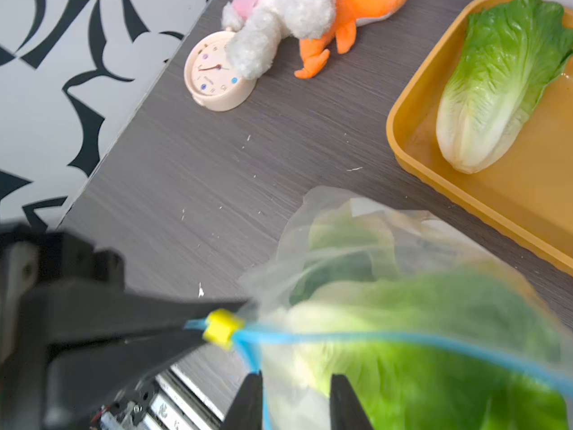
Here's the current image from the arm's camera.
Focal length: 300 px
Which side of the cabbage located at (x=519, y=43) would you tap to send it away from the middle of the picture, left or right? left
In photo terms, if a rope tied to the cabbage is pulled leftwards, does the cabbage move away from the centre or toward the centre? toward the centre
